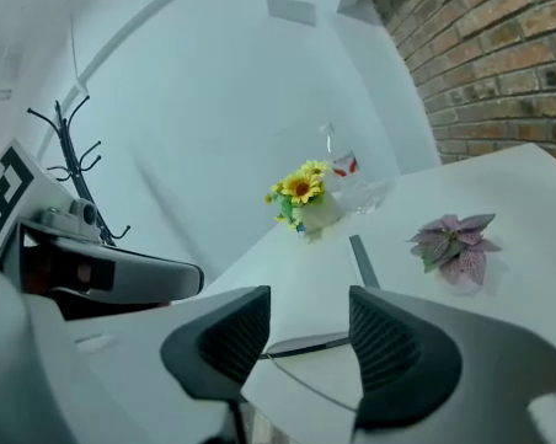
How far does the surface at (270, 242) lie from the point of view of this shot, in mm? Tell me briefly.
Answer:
The surface at (270, 242) has a depth from the camera of 576mm.
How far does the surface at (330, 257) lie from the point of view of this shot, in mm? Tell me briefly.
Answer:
The surface at (330, 257) has a depth from the camera of 348mm.
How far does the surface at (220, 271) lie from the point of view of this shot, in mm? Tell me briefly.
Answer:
The surface at (220, 271) has a depth from the camera of 1113mm.
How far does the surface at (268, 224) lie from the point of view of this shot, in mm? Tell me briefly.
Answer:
The surface at (268, 224) has a depth from the camera of 955mm.
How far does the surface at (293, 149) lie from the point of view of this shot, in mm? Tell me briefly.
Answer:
The surface at (293, 149) has a depth from the camera of 805mm.
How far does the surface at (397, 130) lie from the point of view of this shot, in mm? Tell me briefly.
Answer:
The surface at (397, 130) has a depth from the camera of 586mm.
